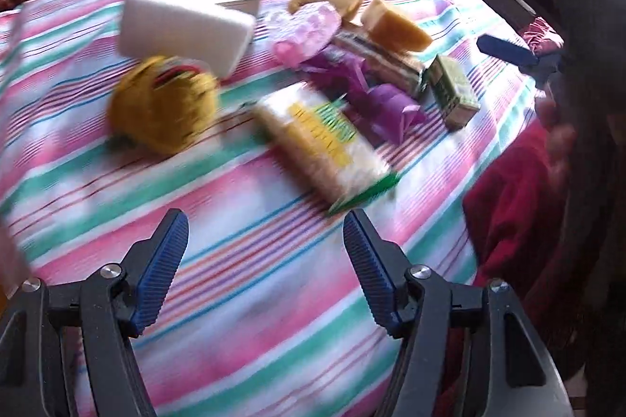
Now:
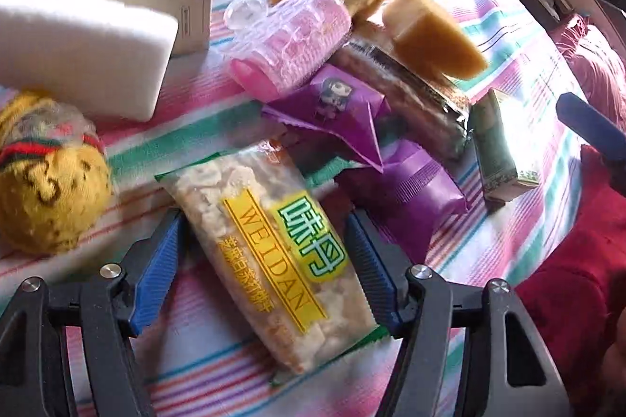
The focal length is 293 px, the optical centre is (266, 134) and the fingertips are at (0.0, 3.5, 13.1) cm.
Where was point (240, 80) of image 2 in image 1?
[279, 57]
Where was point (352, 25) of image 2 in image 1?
[341, 23]
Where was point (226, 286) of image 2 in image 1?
[292, 153]
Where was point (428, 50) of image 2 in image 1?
[390, 35]
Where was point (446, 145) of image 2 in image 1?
[409, 89]
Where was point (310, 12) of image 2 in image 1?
[316, 15]
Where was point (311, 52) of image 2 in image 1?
[320, 37]
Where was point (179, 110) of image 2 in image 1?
[244, 74]
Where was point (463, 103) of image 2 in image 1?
[417, 65]
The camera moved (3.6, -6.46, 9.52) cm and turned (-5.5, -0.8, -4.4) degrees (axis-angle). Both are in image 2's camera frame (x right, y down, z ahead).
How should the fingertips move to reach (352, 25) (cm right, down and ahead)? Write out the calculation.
Same point in image 1: (341, 23)
Lens distortion: too large to triangulate
Depth ≈ 18.0 cm
Right of the camera ≈ 5.8 cm
Down from the camera ≈ -7.3 cm
Offset = (right, down, depth) - fingertips = (5.8, -7.3, 18.0) - (0.0, 3.5, 13.1) = (5.8, -10.8, 4.9) cm
If I closed now, would that point be between the fingertips? no
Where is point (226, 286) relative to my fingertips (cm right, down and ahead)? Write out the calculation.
Same point in image 1: (292, 153)
Lens distortion: too large to triangulate
Depth ≈ 10.3 cm
Right of the camera ≈ -1.5 cm
Down from the camera ≈ 5.9 cm
Offset = (right, down, depth) - fingertips = (-1.5, 5.9, 10.3) - (0.0, 3.5, 13.1) = (-1.5, 2.4, -2.8) cm
If I closed now, would that point be between the fingertips? maybe
